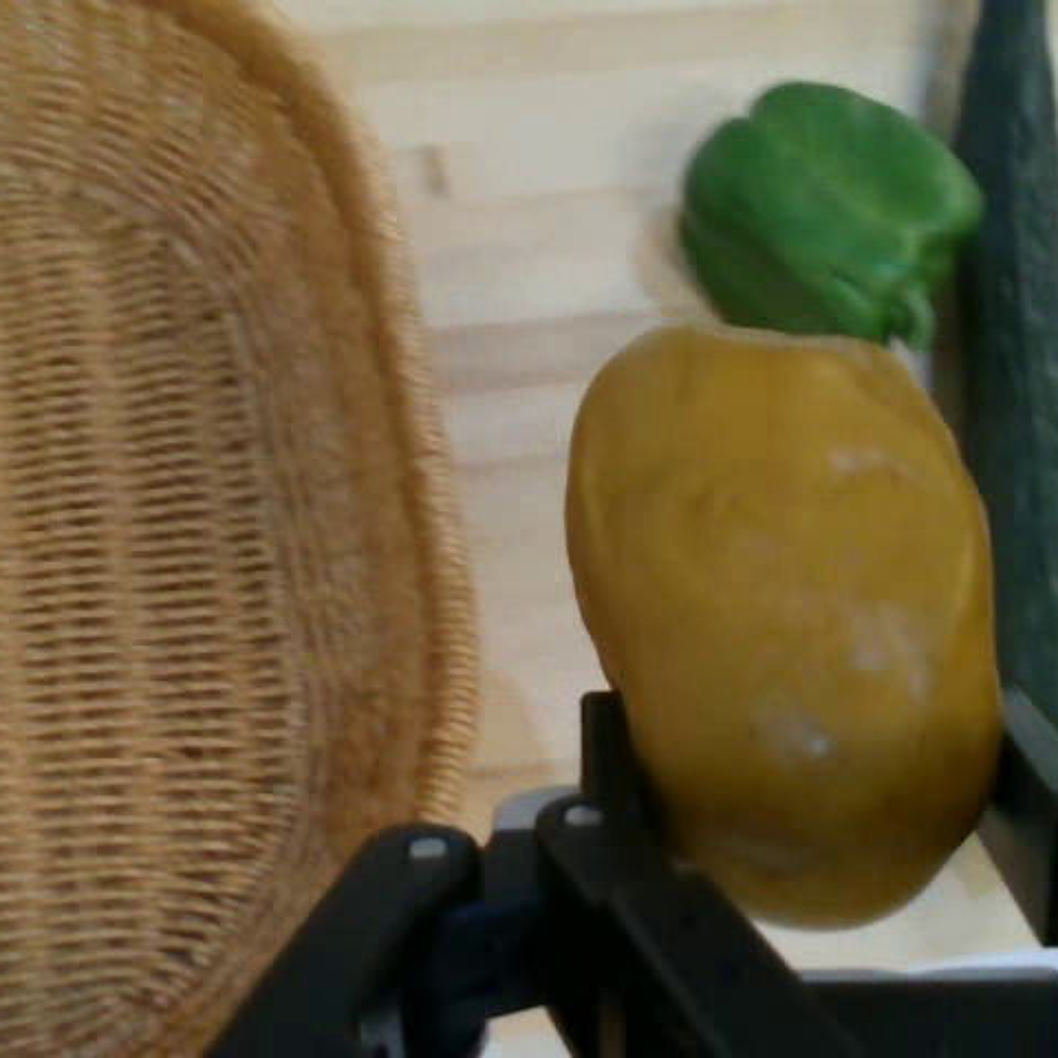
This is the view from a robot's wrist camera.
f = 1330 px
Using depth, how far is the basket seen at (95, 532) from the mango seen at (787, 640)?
10.8 inches
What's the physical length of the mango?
3.0 inches
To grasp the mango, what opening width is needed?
1.9 inches
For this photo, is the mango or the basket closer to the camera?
The mango
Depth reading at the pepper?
14.8 inches
